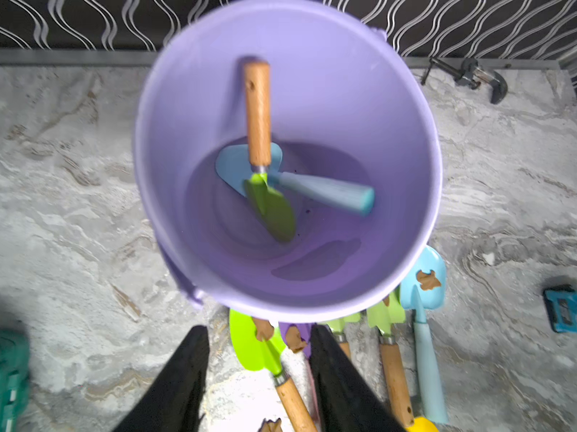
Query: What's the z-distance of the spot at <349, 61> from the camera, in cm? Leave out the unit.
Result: 20
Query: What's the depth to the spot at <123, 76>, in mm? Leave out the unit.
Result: 296
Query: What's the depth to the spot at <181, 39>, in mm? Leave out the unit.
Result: 143
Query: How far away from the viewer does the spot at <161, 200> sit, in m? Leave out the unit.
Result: 0.13
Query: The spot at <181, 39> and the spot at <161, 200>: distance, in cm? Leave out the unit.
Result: 10
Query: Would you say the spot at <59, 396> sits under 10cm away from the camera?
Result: no
